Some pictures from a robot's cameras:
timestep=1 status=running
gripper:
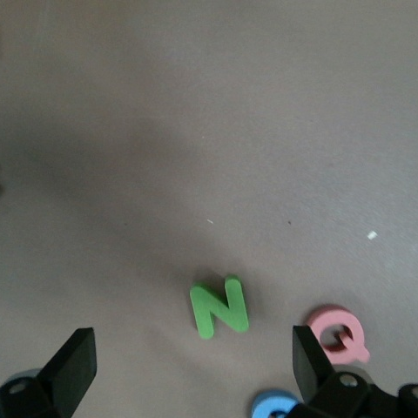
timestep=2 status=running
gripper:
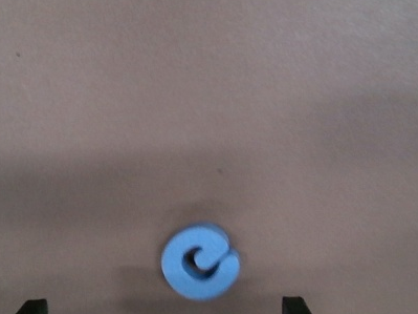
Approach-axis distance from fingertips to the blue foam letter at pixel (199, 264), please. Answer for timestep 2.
Estimated 0.3 in.

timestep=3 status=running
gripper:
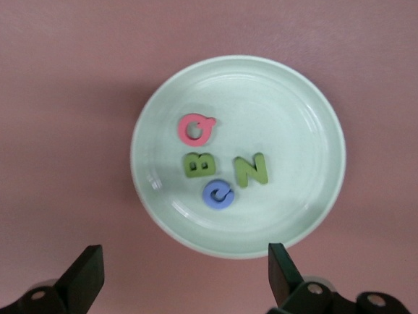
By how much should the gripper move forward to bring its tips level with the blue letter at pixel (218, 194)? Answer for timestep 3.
It's 4.8 in.

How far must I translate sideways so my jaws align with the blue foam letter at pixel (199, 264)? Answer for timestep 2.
About 0.6 in to the right, I think.

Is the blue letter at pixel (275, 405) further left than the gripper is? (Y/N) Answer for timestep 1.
N

